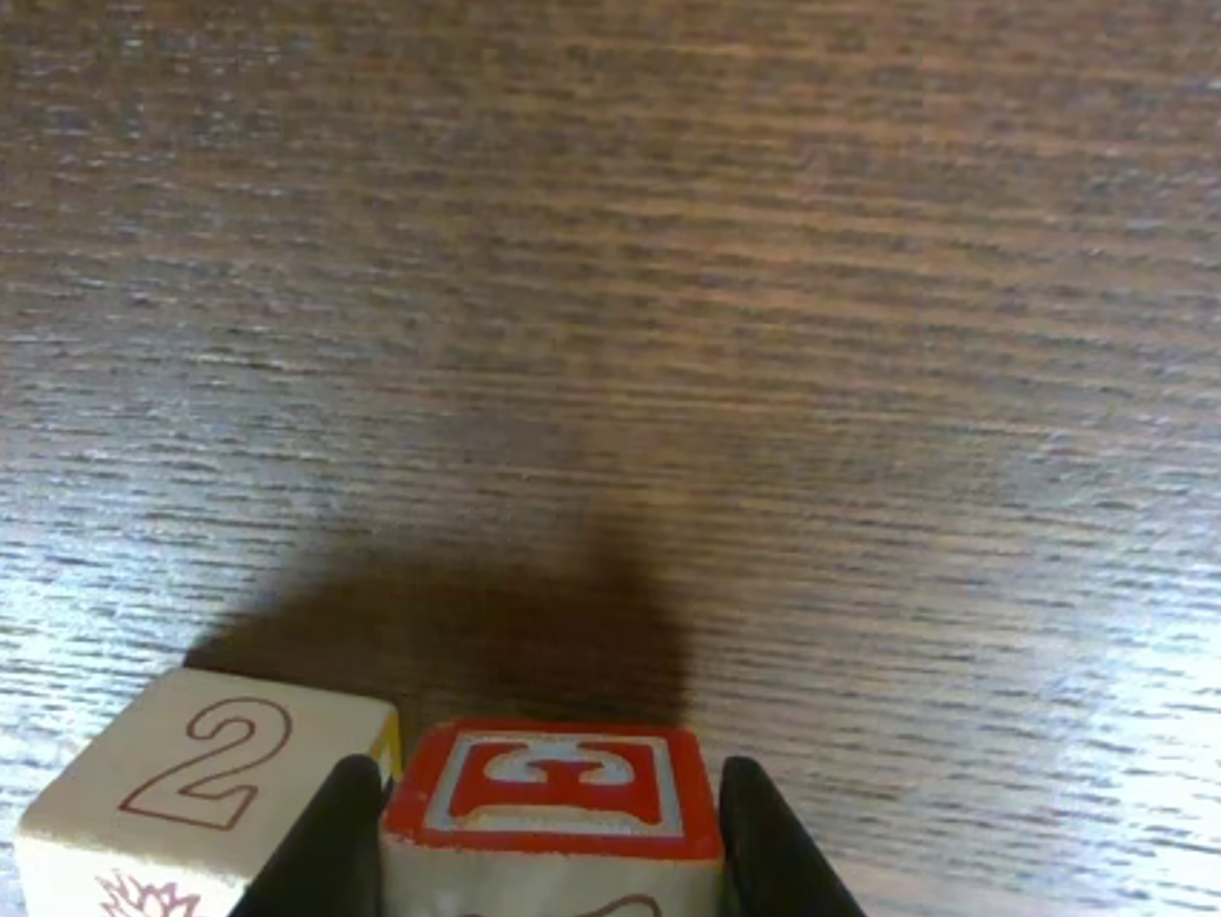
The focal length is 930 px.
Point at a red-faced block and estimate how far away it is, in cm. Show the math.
Position in the image: (551, 841)
Opposite edges: (385, 853), (720, 853)
Apparent size = 720 - 385 = 335 px
Physical size ≈ 2.7 cm
Depth = focal length * physical size / apparent size = 930 * 2.7 / 335 = 7.5 cm
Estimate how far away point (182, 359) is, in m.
0.102
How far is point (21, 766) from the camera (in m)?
0.131
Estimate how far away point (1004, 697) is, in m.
0.098
